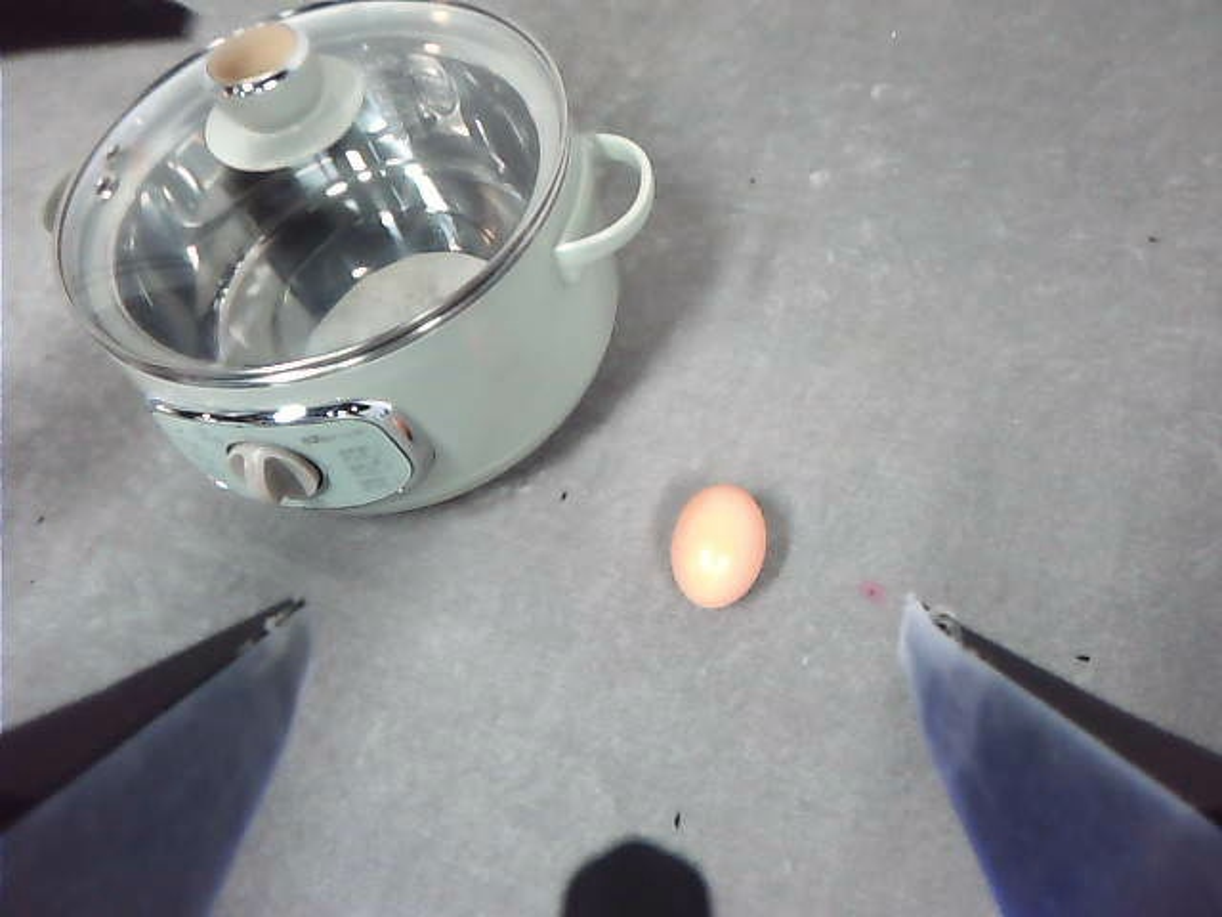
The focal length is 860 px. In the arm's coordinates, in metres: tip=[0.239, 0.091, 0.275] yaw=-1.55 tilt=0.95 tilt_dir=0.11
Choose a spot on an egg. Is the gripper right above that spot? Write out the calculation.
Egg: pixel (718, 543)
Spot straight below the gripper: (702, 869)
Error right in the image ~ 0.015 m
Error up in the image ~ 0.125 m
Image right, in the arm's axes = (cos(yaw), sin(yaw)) = (cos(-1.55), sin(-1.55)) = (0.021, -1.000)
Image up, in the arm's axes = (-sin(yaw), cos(yaw)) = (1.000, 0.021)
Move = error right * image right + error up * image up = 0.015 * (0.021, -1.000) + 0.125 * (1.000, 0.021) = (0.125, -0.012) m
New position = tip + move = (0.239, 0.091) + (0.125, -0.012) = (0.364, 0.079) m
Length of the move = sqrt(0.125**2 + (-0.012)**2) = 0.126 m
Lined up (within 0.02 m)? 0.126 >= 0.02, so no
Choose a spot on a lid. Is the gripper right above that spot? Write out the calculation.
Lid: pixel (319, 186)
Spot straight below the gripper: (702, 869)
Error right in the image ~ -0.190 m
Error up in the image ~ 0.329 m
Image right, in the arm's axes = (cos(yaw), sin(yaw)) = (cos(-1.55), sin(-1.55)) = (0.021, -1.000)
Image up, in the arm's axes = (-sin(yaw), cos(yaw)) = (1.000, 0.021)
Move = error right * image right + error up * image up = -0.190 * (0.021, -1.000) + 0.329 * (1.000, 0.021) = (0.325, 0.197) m
New position = tip + move = (0.239, 0.091) + (0.325, 0.197) = (0.564, 0.288) m
Length of the move = sqrt(0.325**2 + 0.197**2) = 0.380 m
Lined up (within 0.02 m)? 0.380 >= 0.02, so no
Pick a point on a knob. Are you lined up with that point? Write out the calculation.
Knob: pixel (277, 476)
Spot straight below the gripper: (702, 869)
Error right in the image ~ -0.170 m
Error up in the image ~ 0.142 m
Image right, in the arm's axes = (cos(yaw), sin(yaw)) = (cos(-1.55), sin(-1.55)) = (0.021, -1.000)
Image up, in the arm's axes = (-sin(yaw), cos(yaw)) = (1.000, 0.021)
Move = error right * image right + error up * image up = -0.170 * (0.021, -1.000) + 0.142 * (1.000, 0.021) = (0.138, 0.173) m
New position = tip + move = (0.239, 0.091) + (0.138, 0.173) = (0.377, 0.264) m
Length of the move = sqrt(0.138**2 + 0.173**2) = 0.221 m
Lined up (within 0.02 m)? 0.221 >= 0.02, so no
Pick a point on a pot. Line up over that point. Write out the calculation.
Pot: pixel (337, 243)
Spot straight below the gripper: (702, 869)
Error right in the image ~ -0.191 m
Error up in the image ~ 0.318 m
Image right, in the arm's axes = (cos(yaw), sin(yaw)) = (cos(-1.55), sin(-1.55)) = (0.021, -1.000)
Image up, in the arm's axes = (-sin(yaw), cos(yaw)) = (1.000, 0.021)
Move = error right * image right + error up * image up = -0.191 * (0.021, -1.000) + 0.318 * (1.000, 0.021) = (0.314, 0.198) m
New position = tip + move = (0.239, 0.091) + (0.314, 0.198) = (0.553, 0.289) m
Length of the move = sqrt(0.314**2 + 0.198**2) = 0.371 m
Lined up to begin with (within 0.02 m)? 0.371 >= 0.02, so no
